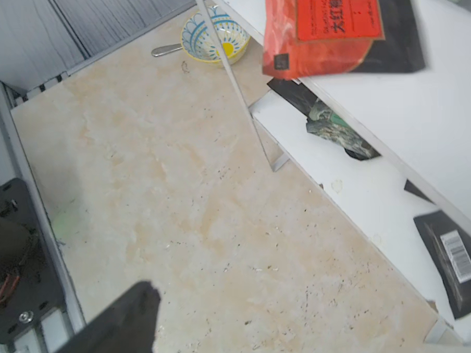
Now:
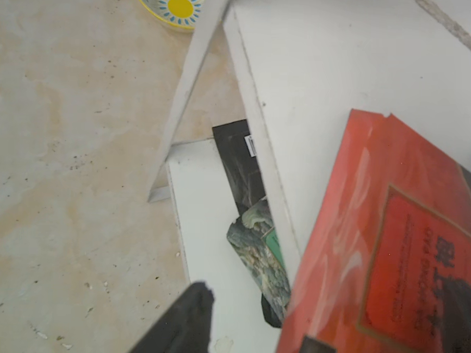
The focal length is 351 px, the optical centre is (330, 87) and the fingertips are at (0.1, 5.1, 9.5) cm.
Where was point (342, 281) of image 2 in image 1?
[282, 30]
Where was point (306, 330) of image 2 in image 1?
[274, 51]
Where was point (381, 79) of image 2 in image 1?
out of view
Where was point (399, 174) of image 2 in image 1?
out of view
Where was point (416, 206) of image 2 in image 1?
out of view
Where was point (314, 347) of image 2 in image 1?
[279, 56]
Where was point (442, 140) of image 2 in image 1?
out of view
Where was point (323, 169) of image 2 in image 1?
[263, 6]
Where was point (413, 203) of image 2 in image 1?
out of view
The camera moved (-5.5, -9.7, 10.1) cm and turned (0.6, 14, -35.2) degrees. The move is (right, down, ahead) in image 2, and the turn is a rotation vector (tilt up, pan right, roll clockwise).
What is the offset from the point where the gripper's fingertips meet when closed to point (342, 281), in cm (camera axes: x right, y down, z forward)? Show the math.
Match in image 1: (282, 30)
Lens distortion: small
Corrected for the turn = (282, 30) rotated by (-0.6, -14, 35.2) degrees = (240, -14)
Shift in y = -14 - 281 = -295 px
Pixels from centre = -14 - 87 = -101 px
Depth = (focal length * move down - pixels from centre * move ahead) / shift = (351 * (-9.7) - (-101) * 10.1) / (-295) = (-3404.7 - (-1020.1)) / (-295) = -2384.6 / (-295) = 8.1 cm
Right of the camera ~ 0.3 cm
Down from the camera ~ 4.1 cm
Offset = (right, down, depth) - fingertips = (0.3, 4.1, 8.1) - (0.1, 5.1, 9.5) = (0.2, -1.0, -1.4) cm
Would the fingertips close on that exact spot? maybe
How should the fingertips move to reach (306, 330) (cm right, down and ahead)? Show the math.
Match in image 1: (274, 51)
Lens distortion: small
Corrected for the turn = (274, 51) rotated by (-0.6, -14, 35.2) degrees = (219, -1)
Shift in y = -1 - 330 = -331 px
Pixels from centre = -1 - 87 = -88 px
Depth = (focal length * move down - pixels from centre * move ahead) / shift = (351 * (-9.7) - (-88) * 10.1) / (-331) = (-3404.7 - (-888.8)) / (-331) = -2515.9 / (-331) = 7.6 cm
Right of the camera ~ -0.5 cm
Down from the camera ~ 4.9 cm
Offset = (right, down, depth) - fingertips = (-0.5, 4.9, 7.6) - (0.1, 5.1, 9.5) = (-0.6, -0.2, -1.9) cm
Would the fingertips close on that exact spot? maybe
